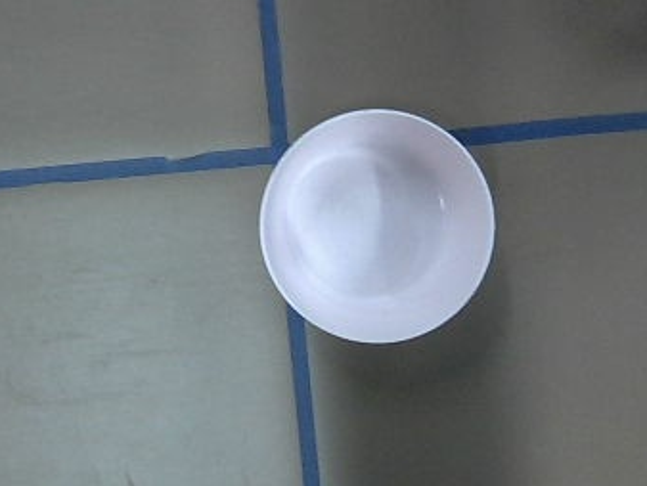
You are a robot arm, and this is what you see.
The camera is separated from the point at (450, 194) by 48.0 centimetres.
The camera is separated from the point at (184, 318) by 50.1 centimetres.
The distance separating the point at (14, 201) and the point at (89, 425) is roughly 13.5 centimetres.
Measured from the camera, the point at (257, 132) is 49.3 centimetres away.
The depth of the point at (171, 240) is 49.6 centimetres.
